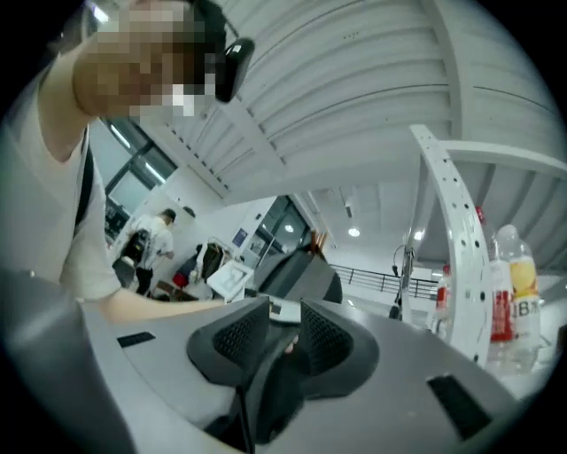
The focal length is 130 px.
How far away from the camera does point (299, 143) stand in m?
1.33

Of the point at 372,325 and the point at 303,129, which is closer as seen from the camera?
the point at 372,325

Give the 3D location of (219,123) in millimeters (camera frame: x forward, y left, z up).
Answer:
(1481, 911, 1469)

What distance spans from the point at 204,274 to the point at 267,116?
10.557 ft

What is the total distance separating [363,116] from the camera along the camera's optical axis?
829 mm

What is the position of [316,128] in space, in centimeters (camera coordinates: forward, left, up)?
(111.2, -31.9, 98.4)

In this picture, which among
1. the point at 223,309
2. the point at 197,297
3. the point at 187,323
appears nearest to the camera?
the point at 187,323

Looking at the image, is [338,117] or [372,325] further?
[338,117]

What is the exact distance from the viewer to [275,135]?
136.2 cm

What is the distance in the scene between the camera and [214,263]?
2.87 metres

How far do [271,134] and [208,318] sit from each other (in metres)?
1.75

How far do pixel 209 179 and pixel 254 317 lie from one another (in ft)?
10.86

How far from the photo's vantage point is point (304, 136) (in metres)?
1.24

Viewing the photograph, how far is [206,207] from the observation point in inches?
112.86

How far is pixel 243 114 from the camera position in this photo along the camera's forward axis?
1240 millimetres

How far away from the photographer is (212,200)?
2944mm

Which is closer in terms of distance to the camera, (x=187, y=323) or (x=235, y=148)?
(x=187, y=323)

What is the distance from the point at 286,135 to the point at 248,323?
1.66 meters

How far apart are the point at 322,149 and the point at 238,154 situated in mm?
1330

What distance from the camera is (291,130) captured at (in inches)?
49.08

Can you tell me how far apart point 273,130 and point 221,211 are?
240.2 centimetres

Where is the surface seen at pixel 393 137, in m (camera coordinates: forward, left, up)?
(0.825, -0.946, 0.782)

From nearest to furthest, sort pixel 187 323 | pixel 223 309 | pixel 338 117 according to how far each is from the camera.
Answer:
1. pixel 187 323
2. pixel 223 309
3. pixel 338 117
